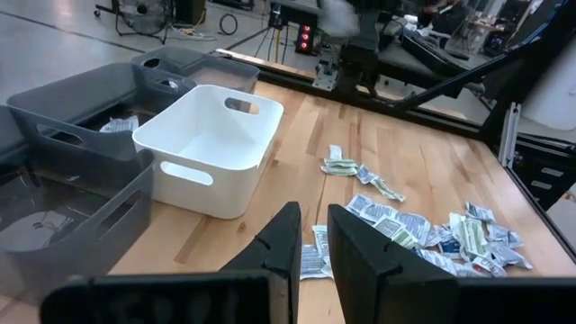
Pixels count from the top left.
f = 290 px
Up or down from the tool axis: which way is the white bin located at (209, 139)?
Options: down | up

down

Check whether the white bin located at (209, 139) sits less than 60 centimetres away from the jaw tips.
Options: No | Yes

Yes

